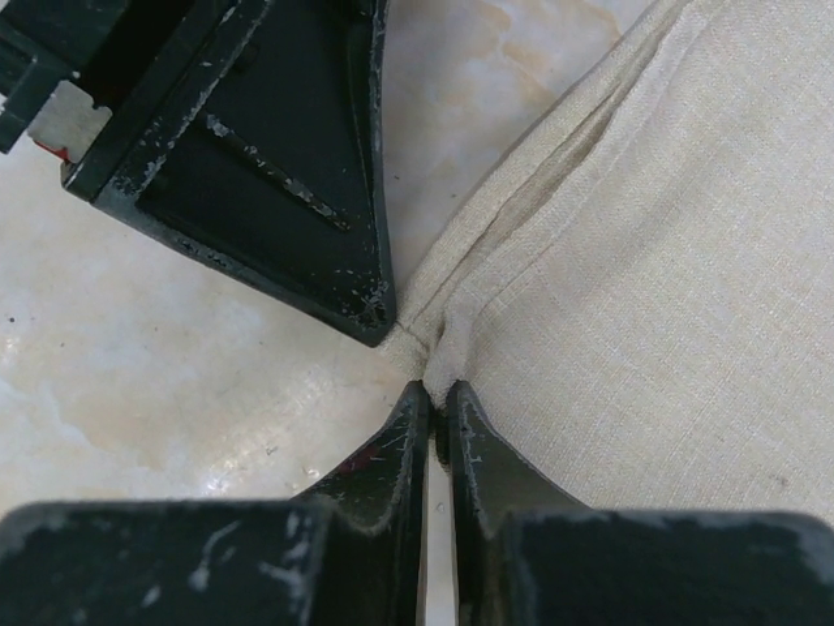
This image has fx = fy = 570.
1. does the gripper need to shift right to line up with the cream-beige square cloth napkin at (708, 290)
Yes
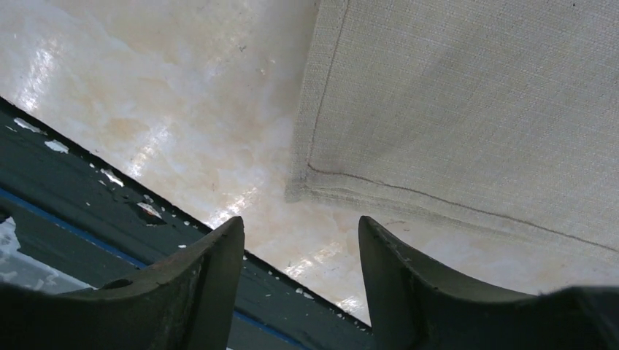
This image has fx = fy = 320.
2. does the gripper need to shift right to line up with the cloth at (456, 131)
Yes
